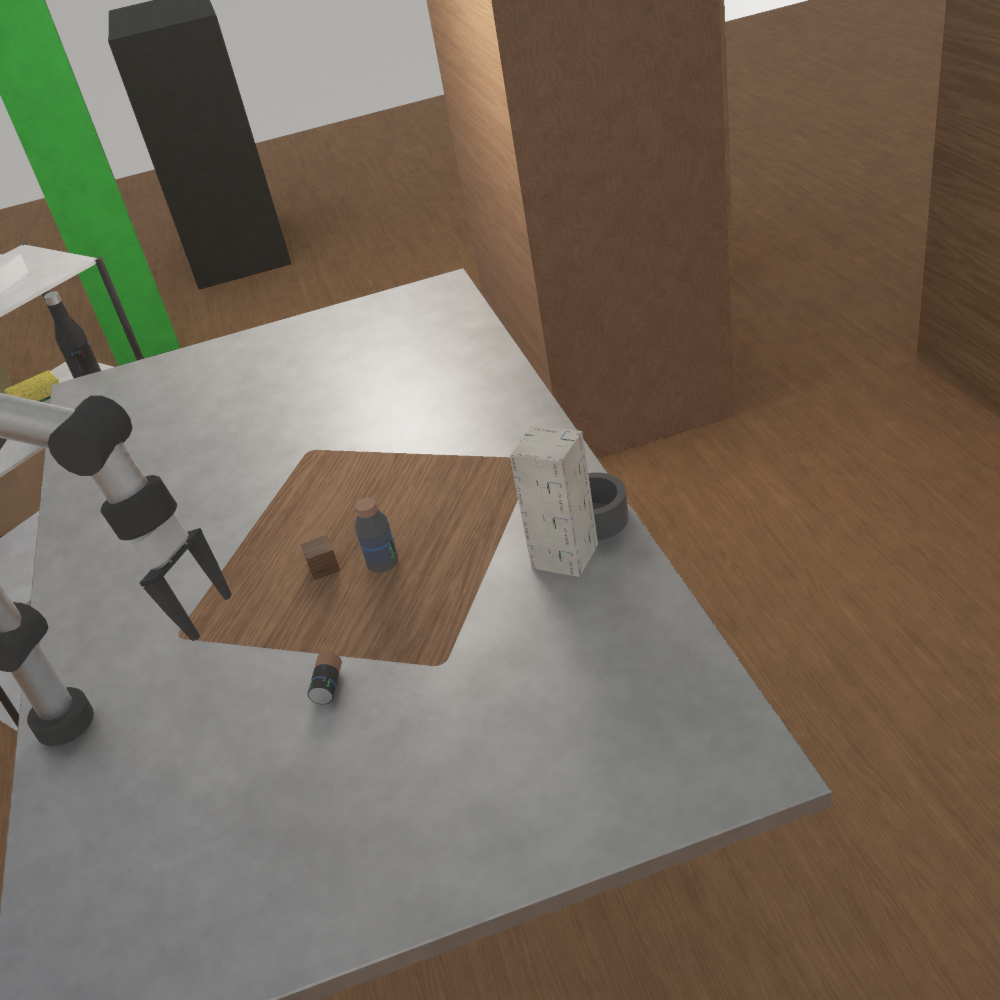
What's the camera depth reading for the battery near (324,678)?
I'd estimate 1.35 meters.
In this image, is point (177,345) over 2.9 meters away from the camera?
Yep.
Please determine how far apart the battery near (324,678) and the block near (320,557) are.
0.24 meters
How much is the distance from the bottle near (375,536) to the box near (555,499)?
They're about 0.28 meters apart.
How far does the box near (555,499) lie from the point of view of this shot?
Close to 1.39 meters.
Can you estimate how far point (570,564) is from point (612,515)?
That's roughly 0.10 meters.
What distance is the bottle near (375,536) from the camera at?
That's 1.50 meters.
